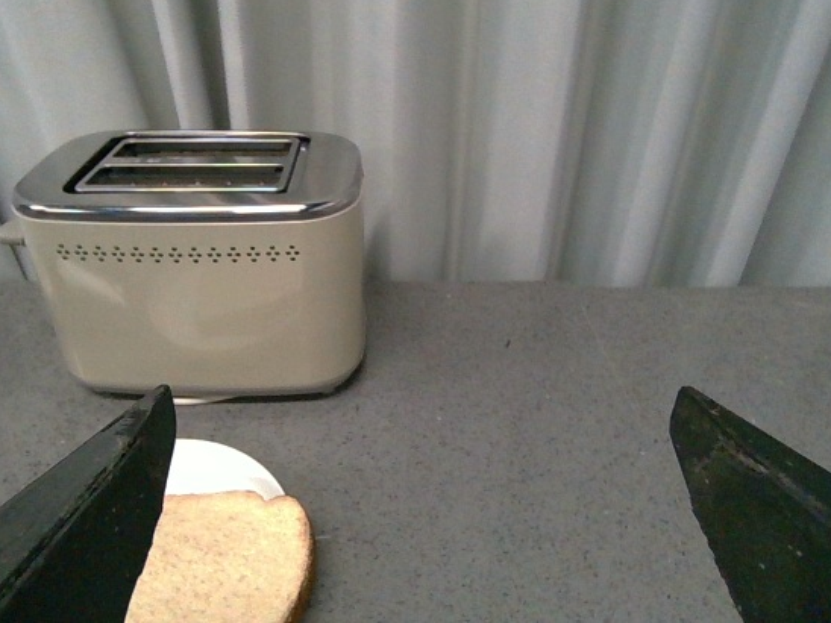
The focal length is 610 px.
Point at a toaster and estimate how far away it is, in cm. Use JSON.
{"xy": [200, 276], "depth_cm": 42.6}
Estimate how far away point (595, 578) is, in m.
0.367
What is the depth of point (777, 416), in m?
0.481
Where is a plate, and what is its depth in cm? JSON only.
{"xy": [219, 469], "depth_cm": 42.7}
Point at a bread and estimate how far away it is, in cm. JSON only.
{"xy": [225, 555], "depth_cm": 35.8}
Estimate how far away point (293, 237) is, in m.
0.411
